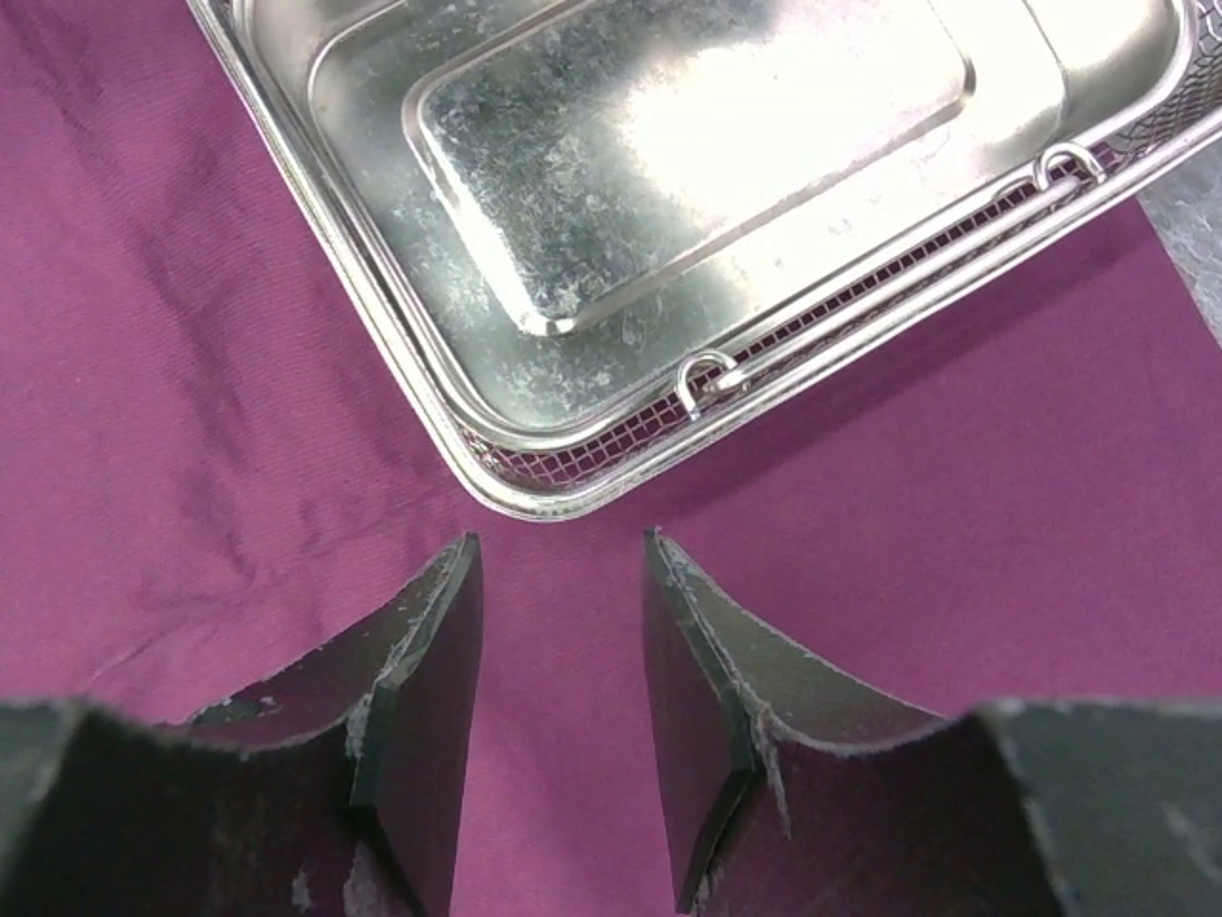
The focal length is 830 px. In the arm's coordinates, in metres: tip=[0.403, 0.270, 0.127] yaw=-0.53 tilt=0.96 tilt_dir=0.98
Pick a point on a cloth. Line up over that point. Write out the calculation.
Cloth: pixel (109, 482)
Where the gripper would land: (530, 537)
Offset right in the image ~ -0.132 m
Offset up in the image ~ 0.017 m
Image right, in the arm's axes = (cos(yaw), sin(yaw)) = (cos(-0.53), sin(-0.53)) = (0.863, -0.506)
Image up, in the arm's axes = (-sin(yaw), cos(yaw)) = (0.506, 0.863)
Move = offset right * image right + offset up * image up = -0.132 * (0.863, -0.506) + 0.017 * (0.506, 0.863) = (-0.105, 0.081) m
Target = tip + move = (0.403, 0.270) + (-0.105, 0.081) = (0.298, 0.351) m
Length of the move = sqrt((-0.105)**2 + 0.081**2) = 0.133 m
Already lined up (within 0.02 m)? 0.133 >= 0.02, so no
